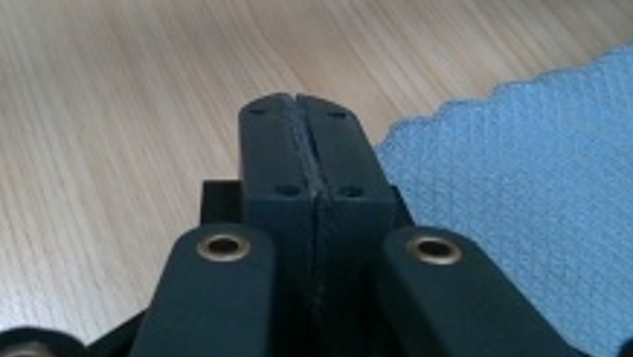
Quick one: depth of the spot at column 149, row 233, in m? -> Approximately 0.148 metres.
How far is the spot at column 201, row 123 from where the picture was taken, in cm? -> 16.5 centimetres.
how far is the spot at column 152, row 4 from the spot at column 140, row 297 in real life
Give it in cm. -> approx 9.0 centimetres
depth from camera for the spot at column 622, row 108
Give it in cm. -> Depth: 18.7 centimetres.
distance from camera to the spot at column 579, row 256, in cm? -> 16.2 centimetres from the camera.
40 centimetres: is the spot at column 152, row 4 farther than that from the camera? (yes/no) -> No.
